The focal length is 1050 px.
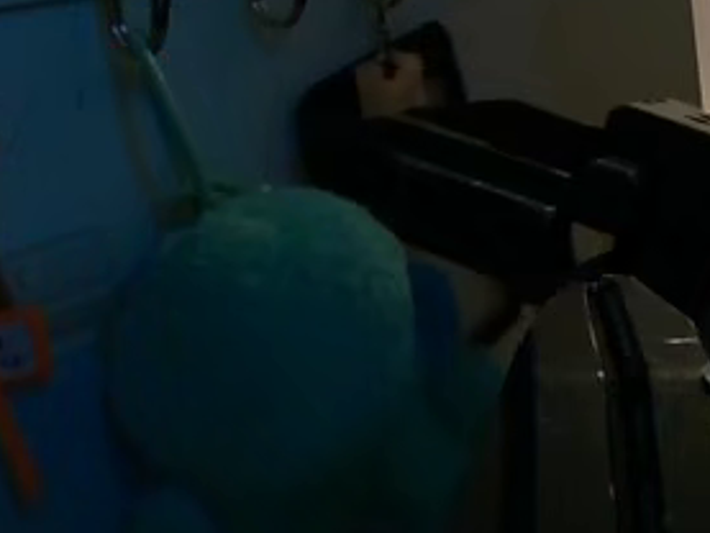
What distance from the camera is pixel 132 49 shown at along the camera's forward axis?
23.0 centimetres

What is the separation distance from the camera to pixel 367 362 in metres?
0.201

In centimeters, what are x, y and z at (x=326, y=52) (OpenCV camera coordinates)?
(-0.7, -5.6, 27.3)

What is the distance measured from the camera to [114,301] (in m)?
0.221

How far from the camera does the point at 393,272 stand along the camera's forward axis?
0.207 metres

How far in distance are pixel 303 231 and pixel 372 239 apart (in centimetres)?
1.4

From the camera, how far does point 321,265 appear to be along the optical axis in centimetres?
20.1

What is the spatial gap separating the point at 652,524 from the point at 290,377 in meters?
0.128

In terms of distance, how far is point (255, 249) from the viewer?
7.94 inches

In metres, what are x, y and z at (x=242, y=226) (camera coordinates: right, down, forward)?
(-0.021, -0.008, 0.206)

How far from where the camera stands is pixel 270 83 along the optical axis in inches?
10.21

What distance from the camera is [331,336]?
0.199 m

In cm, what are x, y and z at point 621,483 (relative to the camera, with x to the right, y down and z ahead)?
(2.0, 1.6, 7.8)

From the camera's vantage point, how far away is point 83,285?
0.717 ft
